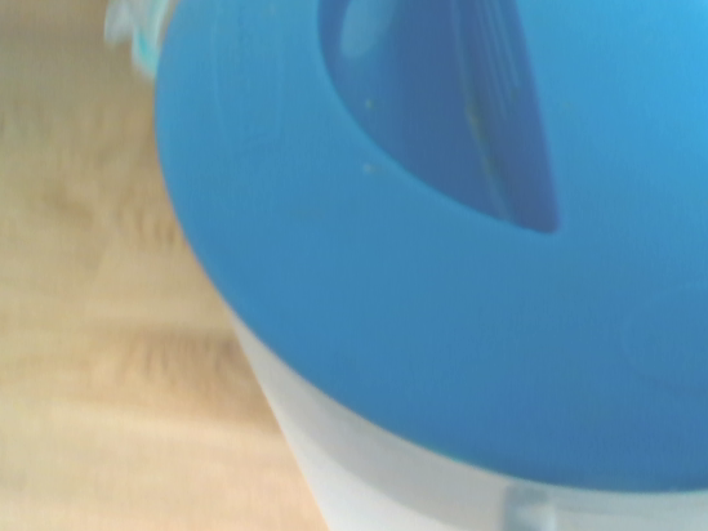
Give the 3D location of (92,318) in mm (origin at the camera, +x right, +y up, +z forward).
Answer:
(-161, -33, 490)

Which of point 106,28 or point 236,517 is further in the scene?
point 106,28

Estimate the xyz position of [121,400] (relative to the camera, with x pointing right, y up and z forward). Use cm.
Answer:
(-13.6, -7.9, 46.7)

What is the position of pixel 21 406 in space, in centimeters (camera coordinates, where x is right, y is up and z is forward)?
(-19.4, -8.2, 46.9)

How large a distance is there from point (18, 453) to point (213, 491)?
0.115 meters

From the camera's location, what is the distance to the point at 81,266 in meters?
0.506

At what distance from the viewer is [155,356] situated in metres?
0.477

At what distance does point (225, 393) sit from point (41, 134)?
0.233m

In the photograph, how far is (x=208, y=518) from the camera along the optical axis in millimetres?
435

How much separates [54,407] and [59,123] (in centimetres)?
20.4

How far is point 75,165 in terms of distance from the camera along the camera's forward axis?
0.538 m

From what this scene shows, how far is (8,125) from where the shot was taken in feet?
1.817

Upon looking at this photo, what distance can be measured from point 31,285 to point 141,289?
0.231 ft

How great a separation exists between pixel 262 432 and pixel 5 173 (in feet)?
0.840

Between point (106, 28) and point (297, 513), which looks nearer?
point (297, 513)

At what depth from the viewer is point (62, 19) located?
593 millimetres

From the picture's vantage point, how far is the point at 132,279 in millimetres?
500

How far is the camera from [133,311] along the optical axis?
49.0cm

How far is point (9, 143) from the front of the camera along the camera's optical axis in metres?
0.548

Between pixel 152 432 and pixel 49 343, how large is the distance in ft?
0.291
